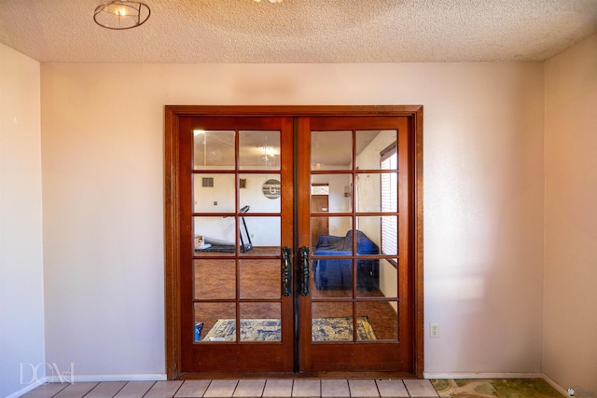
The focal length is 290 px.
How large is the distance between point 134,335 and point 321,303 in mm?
1430

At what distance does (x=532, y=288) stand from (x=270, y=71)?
2.57 metres

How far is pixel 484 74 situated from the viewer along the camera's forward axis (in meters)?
2.20

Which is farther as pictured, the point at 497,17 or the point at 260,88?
the point at 260,88

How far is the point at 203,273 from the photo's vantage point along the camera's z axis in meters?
2.27

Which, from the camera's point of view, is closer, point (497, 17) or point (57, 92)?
point (497, 17)

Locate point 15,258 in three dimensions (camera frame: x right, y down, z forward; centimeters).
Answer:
(-196, 41, 202)

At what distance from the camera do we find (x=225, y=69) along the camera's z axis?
2.20 metres

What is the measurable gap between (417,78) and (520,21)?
0.65 meters

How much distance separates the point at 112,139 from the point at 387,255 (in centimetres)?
228

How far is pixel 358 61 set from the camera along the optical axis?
2.17 metres

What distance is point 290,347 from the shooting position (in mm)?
2248

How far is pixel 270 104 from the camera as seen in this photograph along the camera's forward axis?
2.20 meters

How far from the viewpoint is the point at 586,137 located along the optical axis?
188 centimetres

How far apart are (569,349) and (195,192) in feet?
9.43

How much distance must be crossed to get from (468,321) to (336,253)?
1121mm

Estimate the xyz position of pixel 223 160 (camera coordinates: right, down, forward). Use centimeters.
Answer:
(-58, -29, 223)

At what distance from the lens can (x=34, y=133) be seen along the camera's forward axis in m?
2.14

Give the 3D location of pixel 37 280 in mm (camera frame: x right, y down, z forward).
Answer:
(-1923, 598, 2143)

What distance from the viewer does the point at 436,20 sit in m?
1.69

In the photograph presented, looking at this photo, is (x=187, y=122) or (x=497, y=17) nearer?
(x=497, y=17)
